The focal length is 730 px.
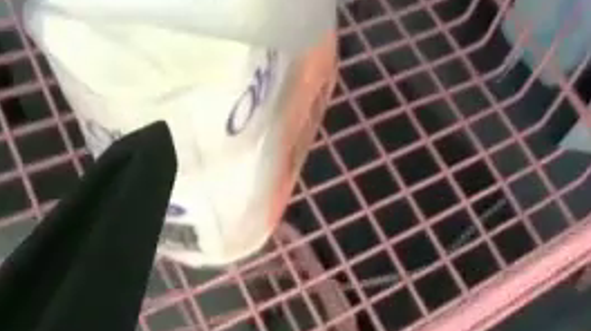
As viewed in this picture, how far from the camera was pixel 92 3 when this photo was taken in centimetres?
24.5

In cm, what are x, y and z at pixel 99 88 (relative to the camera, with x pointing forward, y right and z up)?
(23.8, -5.9, 2.3)

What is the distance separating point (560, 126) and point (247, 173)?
337 millimetres

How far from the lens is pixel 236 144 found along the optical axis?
10.97 inches

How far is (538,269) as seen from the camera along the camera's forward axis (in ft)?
0.860

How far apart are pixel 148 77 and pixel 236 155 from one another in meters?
0.054

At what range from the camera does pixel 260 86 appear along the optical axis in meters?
0.269

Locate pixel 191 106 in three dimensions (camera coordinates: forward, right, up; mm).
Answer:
(250, -33, 19)

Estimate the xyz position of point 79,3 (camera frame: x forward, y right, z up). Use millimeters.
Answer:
(246, -67, 51)

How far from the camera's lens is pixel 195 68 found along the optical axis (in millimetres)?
246

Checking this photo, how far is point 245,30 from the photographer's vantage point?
10.03 inches

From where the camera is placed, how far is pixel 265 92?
0.277 metres

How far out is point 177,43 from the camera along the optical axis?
0.797 feet

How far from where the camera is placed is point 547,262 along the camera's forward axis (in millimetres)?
264
